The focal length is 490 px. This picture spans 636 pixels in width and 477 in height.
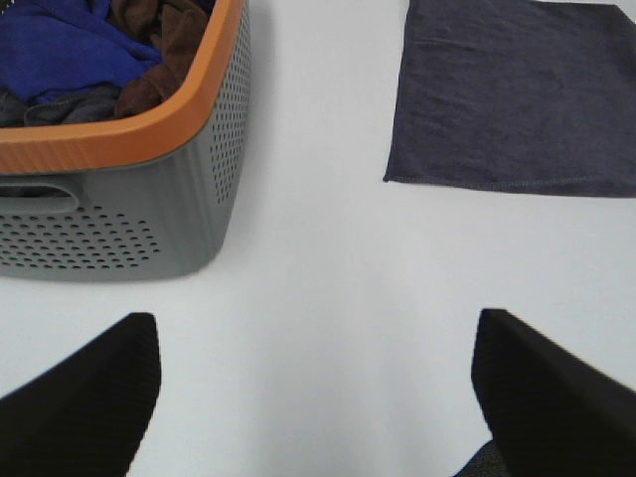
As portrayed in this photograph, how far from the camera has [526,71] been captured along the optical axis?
56.2 centimetres

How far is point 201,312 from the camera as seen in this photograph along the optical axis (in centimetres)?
38.6

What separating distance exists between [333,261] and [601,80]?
387 mm

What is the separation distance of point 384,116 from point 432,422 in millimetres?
301

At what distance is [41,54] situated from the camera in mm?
434

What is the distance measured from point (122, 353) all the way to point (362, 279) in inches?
12.59

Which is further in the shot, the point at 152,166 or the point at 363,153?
the point at 363,153

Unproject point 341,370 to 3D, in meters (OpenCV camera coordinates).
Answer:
(0.019, 0.114, 0.365)

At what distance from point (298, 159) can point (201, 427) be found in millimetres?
251

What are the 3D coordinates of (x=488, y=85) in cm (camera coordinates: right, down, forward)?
(19.1, -14.5, 54.6)

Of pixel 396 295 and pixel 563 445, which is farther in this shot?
pixel 396 295

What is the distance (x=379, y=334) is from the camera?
0.382 meters

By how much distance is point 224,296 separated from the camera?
0.394 metres

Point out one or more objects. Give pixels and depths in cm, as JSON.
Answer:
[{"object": "towel", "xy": [517, 94], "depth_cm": 54.0}]

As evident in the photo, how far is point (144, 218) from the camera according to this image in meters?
0.309

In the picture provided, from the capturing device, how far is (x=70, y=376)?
0.086m

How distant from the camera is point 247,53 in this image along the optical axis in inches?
17.16

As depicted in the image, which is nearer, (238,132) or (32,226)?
(32,226)
